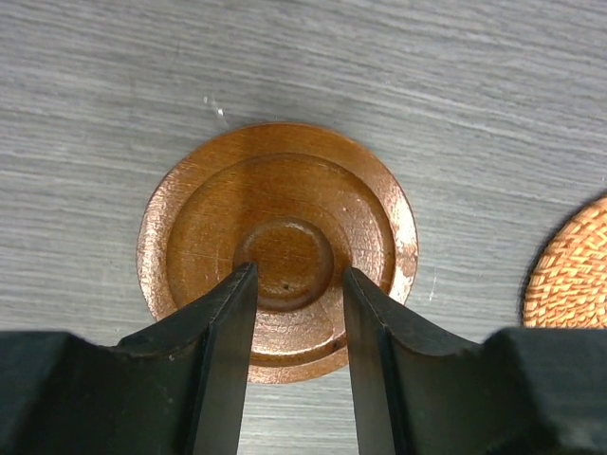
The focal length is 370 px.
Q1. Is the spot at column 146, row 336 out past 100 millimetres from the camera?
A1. Nope

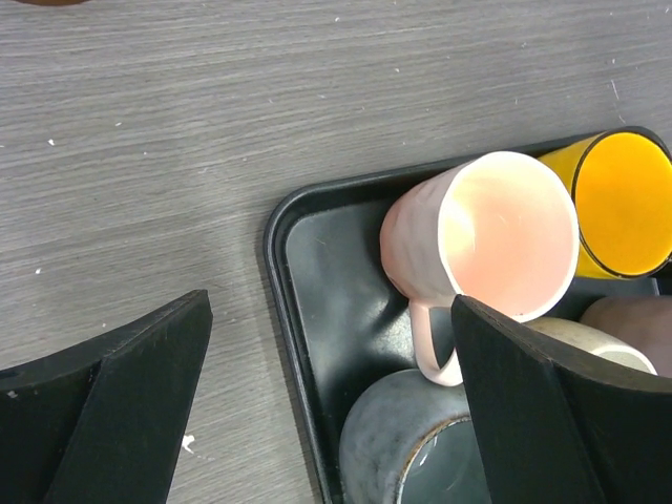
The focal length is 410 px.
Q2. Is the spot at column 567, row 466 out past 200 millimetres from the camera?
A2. Nope

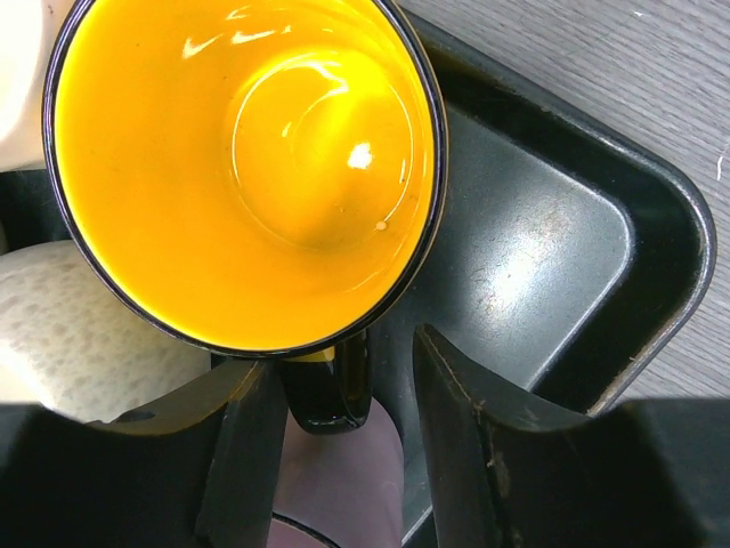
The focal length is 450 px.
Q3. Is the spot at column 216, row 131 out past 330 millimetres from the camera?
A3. Nope

